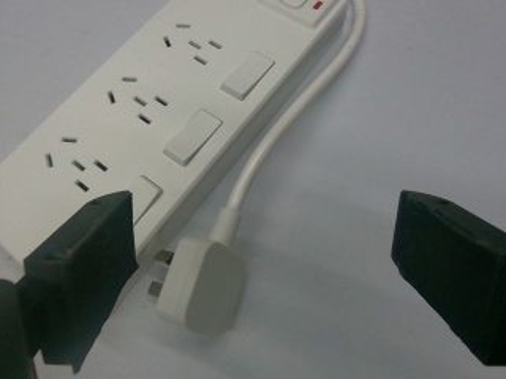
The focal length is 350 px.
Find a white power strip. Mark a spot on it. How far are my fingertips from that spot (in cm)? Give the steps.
Where the fingertips would meet: at (259, 209), depth ≈ 11.2 cm
White power strip: at (149, 133), depth ≈ 16.7 cm
Forward = object depth - fingertip depth = 16.7 - 11.2 = 5.5 cm
Right of the fingertips ≈ -4.9 cm
Down from the fingertips ≈ -3.4 cm
Total distance = sqrt(forward^2 + right^2 + down^2) = sqrt(5.5^2 + (-4.9)^2 + (-3.4)^2) = 8.1 cm
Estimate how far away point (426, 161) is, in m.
0.178
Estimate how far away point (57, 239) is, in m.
0.073
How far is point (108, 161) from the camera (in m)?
0.164
